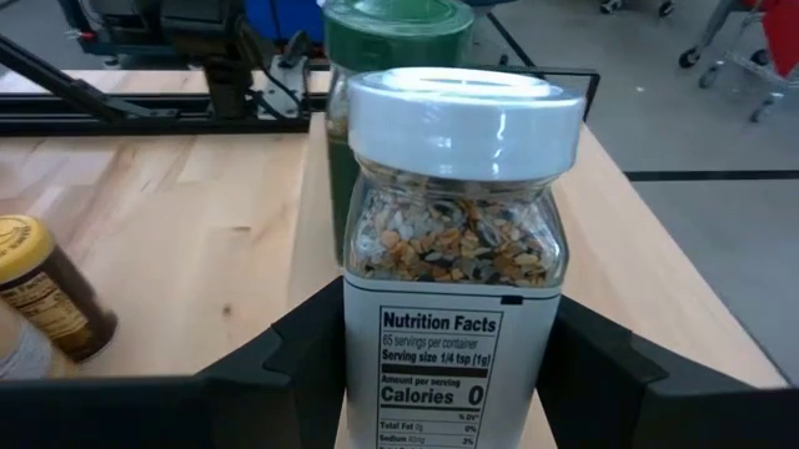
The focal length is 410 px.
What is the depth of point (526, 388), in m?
0.084
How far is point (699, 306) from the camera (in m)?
0.181
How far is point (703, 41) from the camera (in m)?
2.697
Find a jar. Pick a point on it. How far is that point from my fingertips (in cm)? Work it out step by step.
Where the fingertips would meet: pixel (441, 296), depth ≈ 10.9 cm
Jar: pixel (453, 250), depth ≈ 7.2 cm
Forward = object depth − fingertip depth = 7.2 − 10.9 = -3.7 cm
Right of the fingertips ≈ -0.1 cm
Down from the fingertips ≈ -1.5 cm
Straight-line distance = √(forward² + right² + down²) = √((-3.7)² + (-0.1)² + (-1.5)²) = 4.0 cm
